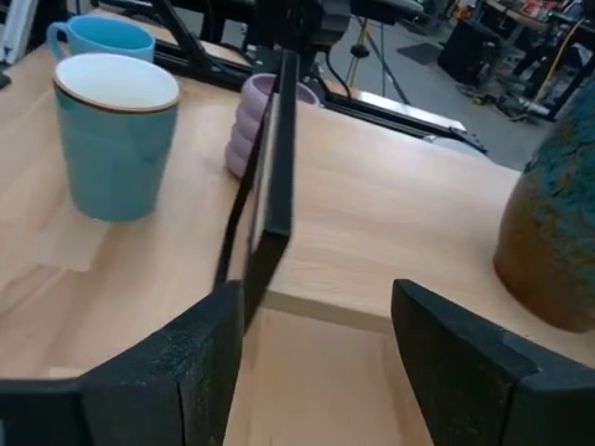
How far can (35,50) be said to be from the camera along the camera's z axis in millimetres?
529

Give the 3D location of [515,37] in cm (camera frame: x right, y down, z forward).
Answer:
(203.6, -173.7, 380.5)

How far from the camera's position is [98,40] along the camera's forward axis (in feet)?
1.433

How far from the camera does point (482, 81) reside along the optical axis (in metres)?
3.950

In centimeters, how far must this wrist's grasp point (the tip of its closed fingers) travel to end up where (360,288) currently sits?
7.6

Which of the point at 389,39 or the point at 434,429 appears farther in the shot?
the point at 389,39

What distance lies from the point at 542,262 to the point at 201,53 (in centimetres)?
55.7

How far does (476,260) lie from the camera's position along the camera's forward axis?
0.227 m

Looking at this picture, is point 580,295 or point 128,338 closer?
point 580,295

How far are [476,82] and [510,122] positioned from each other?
58.6 centimetres

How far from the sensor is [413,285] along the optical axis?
0.333ft

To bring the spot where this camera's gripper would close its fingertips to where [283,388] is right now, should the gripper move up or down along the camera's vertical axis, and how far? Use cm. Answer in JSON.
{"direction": "down", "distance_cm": 10.2}

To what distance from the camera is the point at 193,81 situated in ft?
2.010

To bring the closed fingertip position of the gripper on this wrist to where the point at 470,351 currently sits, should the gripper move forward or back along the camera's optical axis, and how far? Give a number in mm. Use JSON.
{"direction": "back", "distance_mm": 39}

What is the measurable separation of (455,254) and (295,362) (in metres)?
0.154

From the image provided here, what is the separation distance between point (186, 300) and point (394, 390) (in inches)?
7.19

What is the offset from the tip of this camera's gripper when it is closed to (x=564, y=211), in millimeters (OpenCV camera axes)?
(105, -24, 61)

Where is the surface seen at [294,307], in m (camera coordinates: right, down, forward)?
(-0.002, 0.036, 0.169)

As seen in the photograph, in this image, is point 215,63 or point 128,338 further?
point 215,63

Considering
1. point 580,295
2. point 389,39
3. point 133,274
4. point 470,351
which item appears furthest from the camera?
point 389,39

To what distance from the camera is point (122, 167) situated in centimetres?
31.4

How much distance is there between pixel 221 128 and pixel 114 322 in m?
0.324

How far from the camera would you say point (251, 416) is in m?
0.268

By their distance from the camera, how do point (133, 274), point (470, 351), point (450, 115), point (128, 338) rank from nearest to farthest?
1. point (470, 351)
2. point (128, 338)
3. point (133, 274)
4. point (450, 115)

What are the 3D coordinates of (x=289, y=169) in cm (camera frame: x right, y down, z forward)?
(-0.4, -2.3, 17.0)

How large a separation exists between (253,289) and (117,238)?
0.754 feet

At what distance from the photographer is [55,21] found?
1.797 ft
